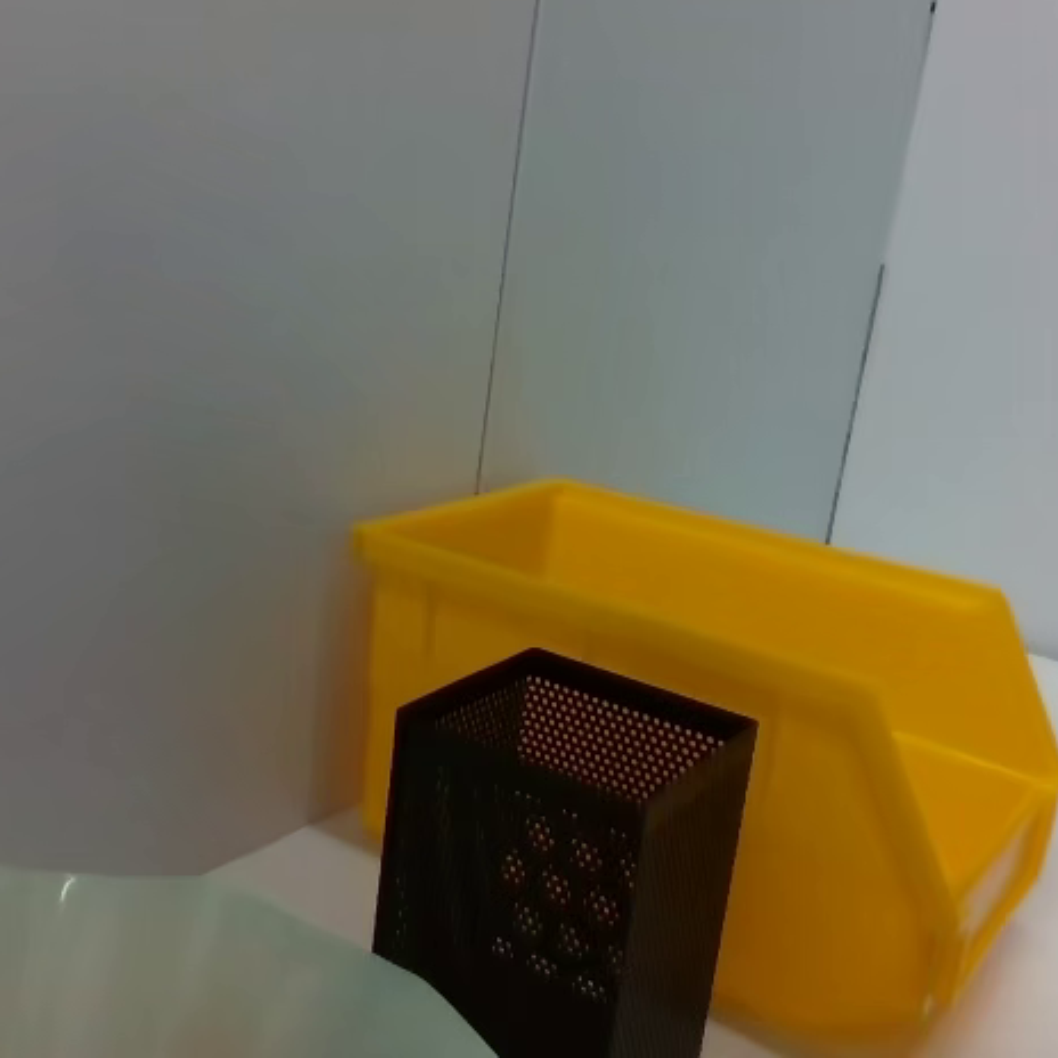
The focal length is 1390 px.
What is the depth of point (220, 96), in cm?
40.0
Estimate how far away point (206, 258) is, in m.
0.411
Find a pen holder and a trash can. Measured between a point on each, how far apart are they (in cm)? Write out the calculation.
Pen holder: at (566, 879), depth: about 33.4 cm
Trash can: at (714, 650), depth: about 40.9 cm
Offset in the image plane: about 7.1 cm
Depth offset = 40.9 - 33.4 = 7.5 cm
Distance = sqrt(offset in the image plane^2 + depth offset^2) = sqrt(7.1^2 + 7.5^2) = 10.3 cm
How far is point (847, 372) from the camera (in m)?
0.843
